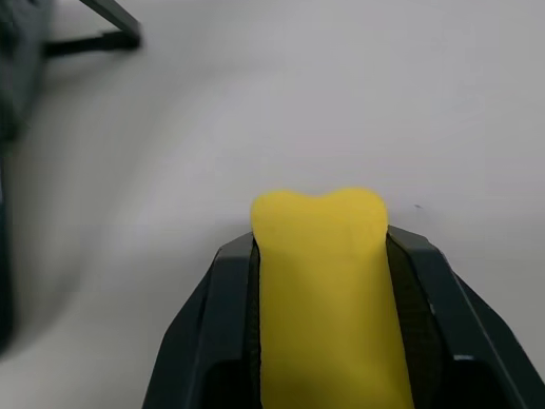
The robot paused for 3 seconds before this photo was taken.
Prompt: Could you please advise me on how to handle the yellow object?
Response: Please hold it gently but steadily by its sides so that it doesn't slip or get squashed.

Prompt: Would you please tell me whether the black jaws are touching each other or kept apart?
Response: They are kept apart, with the yellow object between them.

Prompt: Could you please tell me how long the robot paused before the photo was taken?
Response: 3 seconds

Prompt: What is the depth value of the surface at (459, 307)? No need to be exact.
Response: The estimated depth of the surface at (459, 307) from the camera is 7 cm.

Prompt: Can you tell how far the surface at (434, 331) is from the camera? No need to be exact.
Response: Along the camera's viewing axis, the surface at (434, 331) is 6 cm out.

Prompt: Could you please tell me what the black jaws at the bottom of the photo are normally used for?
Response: Gripping and holding objects

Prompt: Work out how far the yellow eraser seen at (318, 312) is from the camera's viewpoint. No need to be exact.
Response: The z-distance from the camera to the yellow eraser seen at (318, 312) is 8 cm.

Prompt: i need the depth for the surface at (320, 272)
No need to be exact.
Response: The estimated depth of the surface at (320, 272) from the camera is 9 cm.

